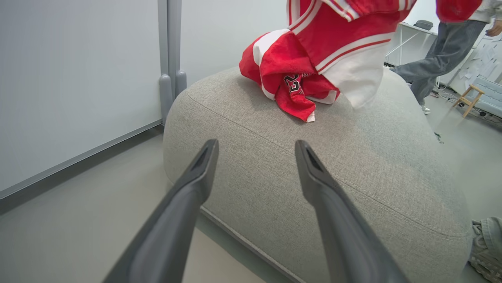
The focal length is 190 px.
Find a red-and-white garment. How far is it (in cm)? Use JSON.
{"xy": [314, 60], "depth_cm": 28.6}
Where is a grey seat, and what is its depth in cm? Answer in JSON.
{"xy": [375, 144], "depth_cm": 30.4}
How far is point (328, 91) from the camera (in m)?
0.342
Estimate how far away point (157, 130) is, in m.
0.728
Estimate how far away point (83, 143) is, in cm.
47.8
